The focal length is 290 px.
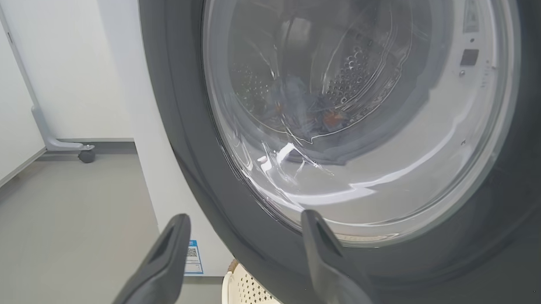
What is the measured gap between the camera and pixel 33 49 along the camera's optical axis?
82.7cm

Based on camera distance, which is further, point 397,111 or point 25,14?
point 25,14

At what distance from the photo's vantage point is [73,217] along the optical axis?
77.2 centimetres

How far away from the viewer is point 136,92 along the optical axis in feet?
1.356

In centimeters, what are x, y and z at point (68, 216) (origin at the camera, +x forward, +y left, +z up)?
(77.5, 58.8, -18.8)

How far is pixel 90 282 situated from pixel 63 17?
0.732 meters

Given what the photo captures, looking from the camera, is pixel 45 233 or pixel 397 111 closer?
pixel 397 111

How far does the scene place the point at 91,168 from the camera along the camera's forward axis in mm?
998

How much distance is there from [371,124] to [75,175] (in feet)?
3.235

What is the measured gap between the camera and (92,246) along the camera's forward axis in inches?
26.88

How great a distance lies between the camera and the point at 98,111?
955mm

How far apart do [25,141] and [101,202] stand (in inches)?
13.50

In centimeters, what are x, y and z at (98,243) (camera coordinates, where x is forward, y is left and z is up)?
(69.4, 44.5, -23.7)

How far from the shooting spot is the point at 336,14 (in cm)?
41.0

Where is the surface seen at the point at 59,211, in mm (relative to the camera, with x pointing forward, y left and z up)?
(791, 630, -179)

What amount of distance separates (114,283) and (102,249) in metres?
0.124

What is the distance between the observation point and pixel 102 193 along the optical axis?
87.2 centimetres

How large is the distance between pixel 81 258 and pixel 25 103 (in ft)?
1.855

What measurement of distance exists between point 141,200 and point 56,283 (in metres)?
0.313

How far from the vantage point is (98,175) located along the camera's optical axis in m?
0.960
